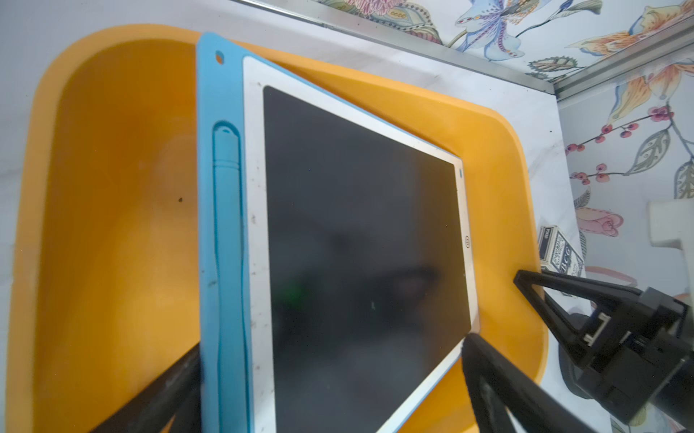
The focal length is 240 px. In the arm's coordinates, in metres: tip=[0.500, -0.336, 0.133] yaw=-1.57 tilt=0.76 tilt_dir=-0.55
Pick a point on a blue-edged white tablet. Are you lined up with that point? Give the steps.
Blue-edged white tablet: at (338, 296)
Going straight down, the gripper lands at: (320, 330)
Offset right in the picture ≈ 0.012 m
Offset up in the picture ≈ 0.013 m
Picture right, in the arm's axes = (cos(yaw), sin(yaw)) = (cos(-1.57), sin(-1.57)) = (0.001, -1.000)
Picture up, in the arm's axes = (-sin(yaw), cos(yaw)) = (1.000, 0.001)
Move = offset right · picture right + offset up · picture up = 0.012 · (0.001, -1.000) + 0.013 · (1.000, 0.001) = (0.013, -0.012) m
Goal = tip + move = (0.500, -0.336) + (0.013, -0.012) = (0.513, -0.348) m
Distance to move = √(0.013² + (-0.012)²) = 0.018 m
Lined up (within 0.02 m)? 0.018 < 0.02, so yes
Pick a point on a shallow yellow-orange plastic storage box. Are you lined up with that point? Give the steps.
Shallow yellow-orange plastic storage box: at (141, 280)
Going straight down, the gripper lands at: (320, 330)
Offset right in the picture ≈ -0.092 m
Offset up in the picture ≈ 0.018 m
Picture right, in the arm's axes = (cos(yaw), sin(yaw)) = (cos(-1.57), sin(-1.57)) = (0.001, -1.000)
Picture up, in the arm's axes = (-sin(yaw), cos(yaw)) = (1.000, 0.001)
Move = offset right · picture right + offset up · picture up = -0.092 · (0.001, -1.000) + 0.018 · (1.000, 0.001) = (0.018, 0.092) m
Goal = tip + move = (0.500, -0.336) + (0.018, 0.092) = (0.518, -0.244) m
Distance to move = √(0.018² + 0.092²) = 0.094 m
Lined up (within 0.02 m)? 0.094 ≥ 0.02, so no
